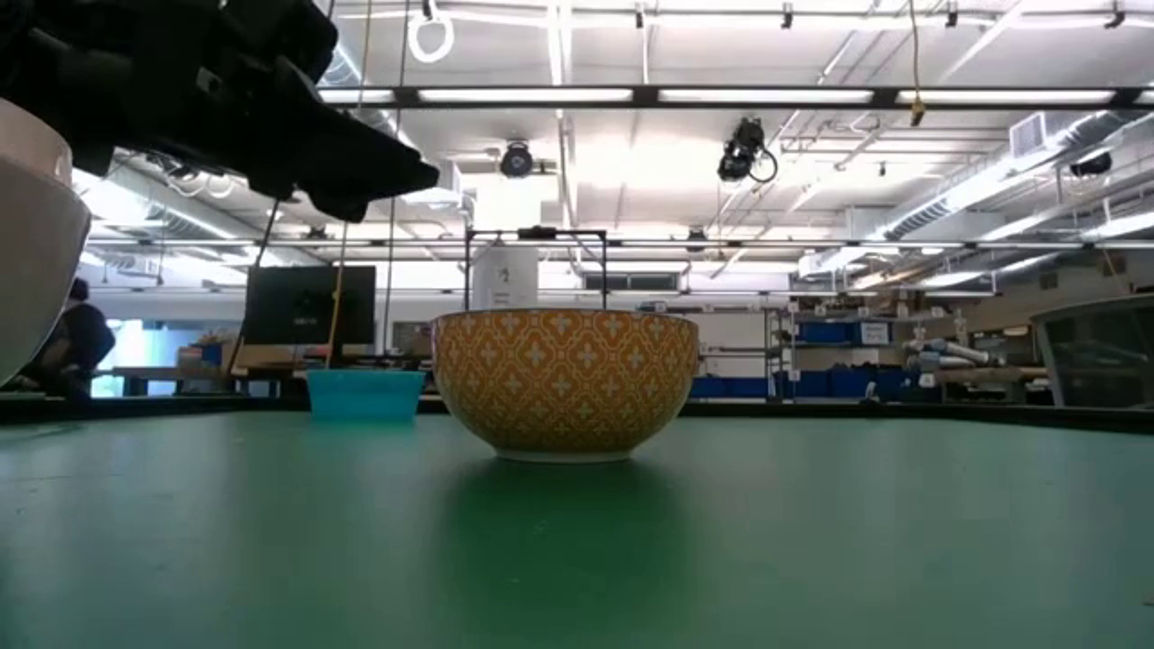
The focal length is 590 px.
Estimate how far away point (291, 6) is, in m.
0.316
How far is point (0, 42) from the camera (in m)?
0.322
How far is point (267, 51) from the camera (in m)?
0.324
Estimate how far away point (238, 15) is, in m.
0.317
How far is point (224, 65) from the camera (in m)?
0.311
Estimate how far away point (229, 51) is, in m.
0.311
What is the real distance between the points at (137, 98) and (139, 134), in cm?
10.1
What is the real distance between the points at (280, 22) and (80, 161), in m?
0.148
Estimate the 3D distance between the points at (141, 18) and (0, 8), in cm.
7.5
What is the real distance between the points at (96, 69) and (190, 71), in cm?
12.6
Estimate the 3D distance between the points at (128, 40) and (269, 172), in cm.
15.8
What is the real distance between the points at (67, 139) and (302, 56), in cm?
13.8
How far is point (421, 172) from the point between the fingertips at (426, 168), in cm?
1.7
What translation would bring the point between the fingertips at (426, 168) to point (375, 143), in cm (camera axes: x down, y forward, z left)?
-0.7, -2.2, 2.1
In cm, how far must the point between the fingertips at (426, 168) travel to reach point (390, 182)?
3.2
